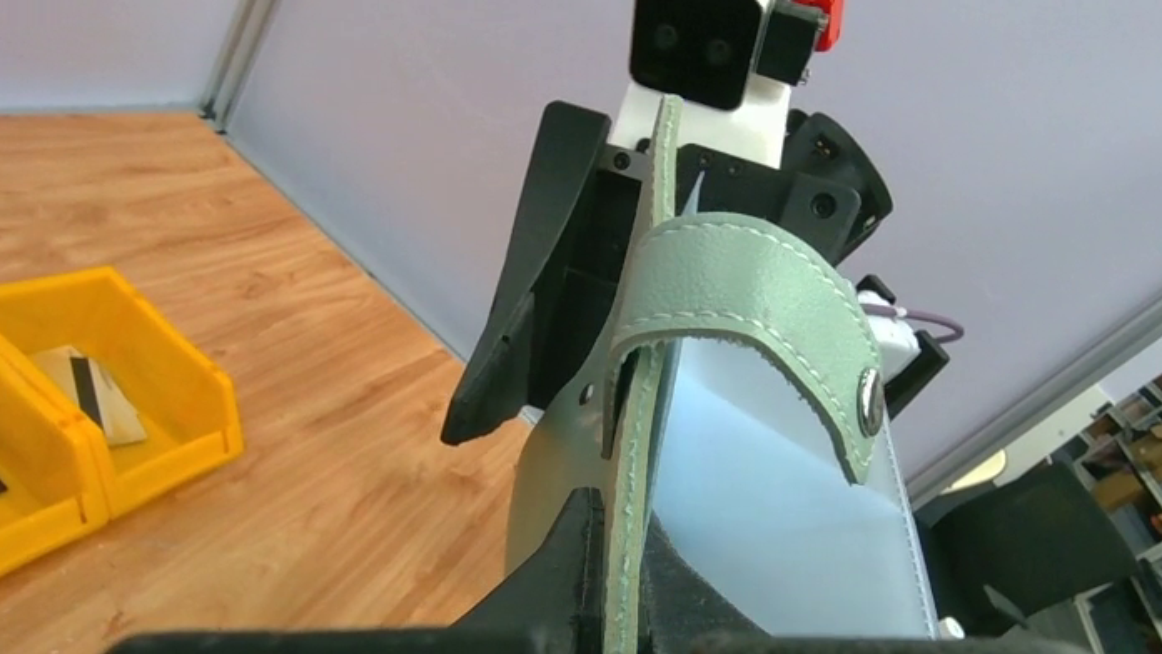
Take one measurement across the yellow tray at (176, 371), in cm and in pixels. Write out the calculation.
Actual size ~ 18.4 cm
Edge pixels: (41, 280), (193, 477)
Size in pixels = sqrt((193 - 41)**2 + (477 - 280)**2) = 249 px
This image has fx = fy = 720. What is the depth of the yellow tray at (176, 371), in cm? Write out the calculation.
Depth = focal length * actual size / size in pixels = 720 * 18.4 / 249 = 53.2 cm
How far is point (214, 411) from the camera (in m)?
0.585
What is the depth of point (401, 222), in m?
0.977
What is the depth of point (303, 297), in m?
0.822
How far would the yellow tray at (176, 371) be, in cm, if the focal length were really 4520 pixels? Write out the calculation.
Depth = focal length * actual size / size in pixels = 4520 * 18.4 / 249 = 334.0 cm
